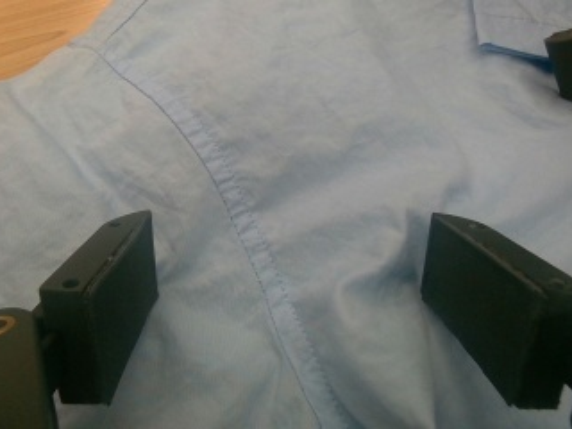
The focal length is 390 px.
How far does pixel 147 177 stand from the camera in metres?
0.101

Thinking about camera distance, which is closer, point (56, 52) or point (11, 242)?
point (11, 242)

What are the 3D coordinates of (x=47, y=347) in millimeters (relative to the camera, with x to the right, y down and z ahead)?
(-37, 21, 57)

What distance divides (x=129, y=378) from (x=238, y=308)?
0.028 metres

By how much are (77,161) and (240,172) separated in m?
0.046

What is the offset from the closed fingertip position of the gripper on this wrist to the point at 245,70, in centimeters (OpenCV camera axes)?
(-1.4, -5.5, 1.3)

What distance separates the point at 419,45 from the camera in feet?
0.495

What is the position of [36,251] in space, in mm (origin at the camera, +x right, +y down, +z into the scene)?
(-62, 9, 91)

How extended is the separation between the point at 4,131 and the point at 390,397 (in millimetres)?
141

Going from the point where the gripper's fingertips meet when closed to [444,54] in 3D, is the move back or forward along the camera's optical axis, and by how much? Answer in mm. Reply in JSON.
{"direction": "forward", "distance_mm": 35}

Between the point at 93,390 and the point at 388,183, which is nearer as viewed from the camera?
the point at 93,390

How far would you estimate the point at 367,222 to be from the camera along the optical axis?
9.9cm

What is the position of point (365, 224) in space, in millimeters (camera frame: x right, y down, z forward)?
(20, 2, 99)

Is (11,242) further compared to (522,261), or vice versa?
(11,242)

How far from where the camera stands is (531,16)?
16.2 cm

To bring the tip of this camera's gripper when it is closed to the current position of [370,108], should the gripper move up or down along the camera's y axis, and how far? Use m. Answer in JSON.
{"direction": "up", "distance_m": 0.039}

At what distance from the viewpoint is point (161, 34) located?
14.4 cm

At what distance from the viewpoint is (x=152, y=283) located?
8.6 cm

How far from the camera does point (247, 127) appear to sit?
0.363 feet

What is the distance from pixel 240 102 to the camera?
11.6 cm

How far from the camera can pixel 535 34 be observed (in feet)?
0.513

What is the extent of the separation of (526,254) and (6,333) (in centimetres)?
8.9

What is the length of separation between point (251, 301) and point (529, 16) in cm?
16.2

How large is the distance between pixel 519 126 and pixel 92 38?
160 millimetres

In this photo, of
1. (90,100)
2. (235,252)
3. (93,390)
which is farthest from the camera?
(90,100)

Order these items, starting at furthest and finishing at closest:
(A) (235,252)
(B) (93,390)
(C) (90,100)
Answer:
(C) (90,100), (A) (235,252), (B) (93,390)

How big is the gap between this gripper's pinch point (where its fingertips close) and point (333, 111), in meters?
0.040
